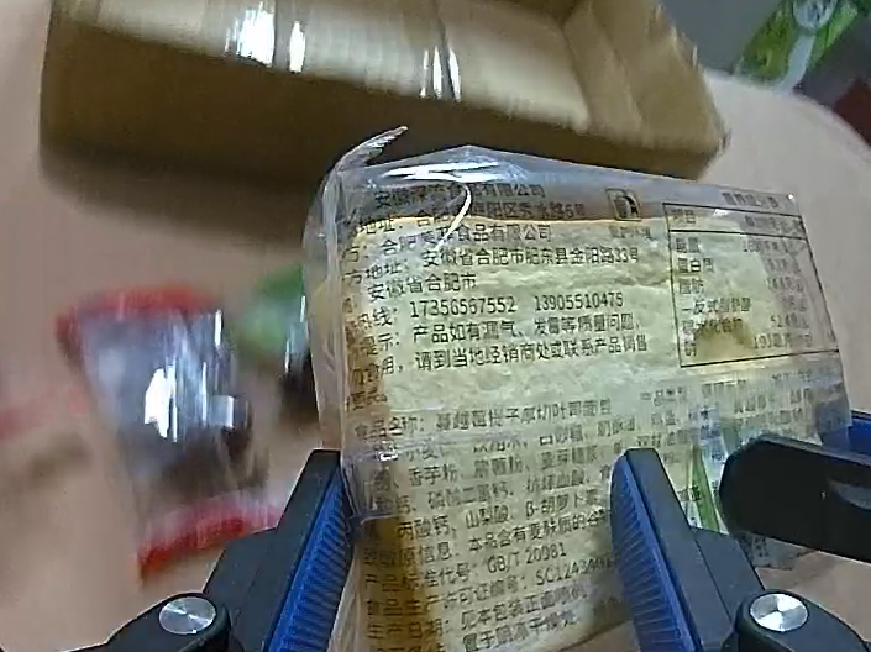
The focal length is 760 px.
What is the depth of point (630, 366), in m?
0.129
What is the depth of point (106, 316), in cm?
19.0
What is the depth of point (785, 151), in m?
0.466
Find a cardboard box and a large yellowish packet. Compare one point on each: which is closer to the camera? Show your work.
Cardboard box: at (258, 1), depth ≈ 31.5 cm
Large yellowish packet: at (513, 319), depth ≈ 12.0 cm
Comparison: 12.0 < 31.5
Closer to the camera: large yellowish packet
